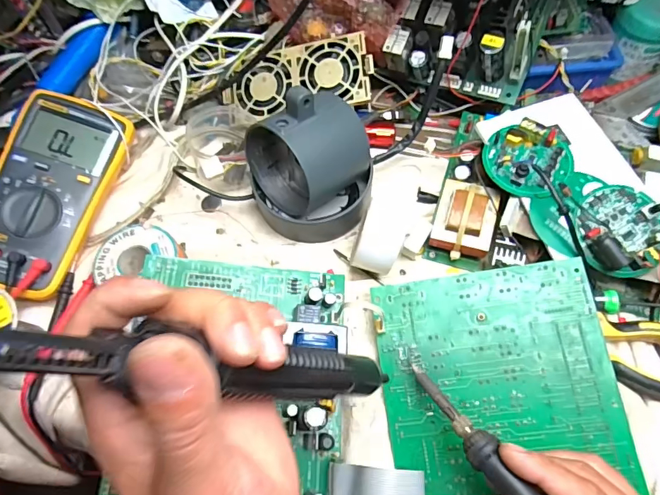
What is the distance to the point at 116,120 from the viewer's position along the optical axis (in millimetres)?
411

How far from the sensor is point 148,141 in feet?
1.475

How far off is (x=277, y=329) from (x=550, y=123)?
0.320 metres

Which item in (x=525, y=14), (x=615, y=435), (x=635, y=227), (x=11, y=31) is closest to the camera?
(x=615, y=435)

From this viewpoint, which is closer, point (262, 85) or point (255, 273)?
point (255, 273)

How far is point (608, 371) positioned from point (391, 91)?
331 millimetres

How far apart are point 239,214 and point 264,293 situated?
0.096m

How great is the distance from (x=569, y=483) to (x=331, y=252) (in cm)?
23.8

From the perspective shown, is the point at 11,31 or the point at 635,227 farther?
the point at 11,31

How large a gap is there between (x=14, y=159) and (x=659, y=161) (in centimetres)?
54.9

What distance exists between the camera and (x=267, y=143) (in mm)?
382

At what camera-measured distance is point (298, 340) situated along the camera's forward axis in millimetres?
321

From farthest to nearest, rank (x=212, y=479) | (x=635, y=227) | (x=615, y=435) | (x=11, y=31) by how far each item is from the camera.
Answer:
(x=11, y=31) → (x=635, y=227) → (x=615, y=435) → (x=212, y=479)

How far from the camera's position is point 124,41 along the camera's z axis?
0.491 m

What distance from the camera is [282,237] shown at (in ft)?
1.351

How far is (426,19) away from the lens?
0.400 meters

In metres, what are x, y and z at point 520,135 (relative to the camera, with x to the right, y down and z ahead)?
(0.158, -0.093, 0.378)

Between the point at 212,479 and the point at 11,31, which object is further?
the point at 11,31

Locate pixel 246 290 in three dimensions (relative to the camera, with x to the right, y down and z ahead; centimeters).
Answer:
(-6.6, 3.4, 36.2)

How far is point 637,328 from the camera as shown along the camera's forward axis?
0.343 metres

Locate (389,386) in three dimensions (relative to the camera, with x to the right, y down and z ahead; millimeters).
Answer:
(44, 104, 339)

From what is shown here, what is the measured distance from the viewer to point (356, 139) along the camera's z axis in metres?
0.367

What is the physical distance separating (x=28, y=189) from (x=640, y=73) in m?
0.590
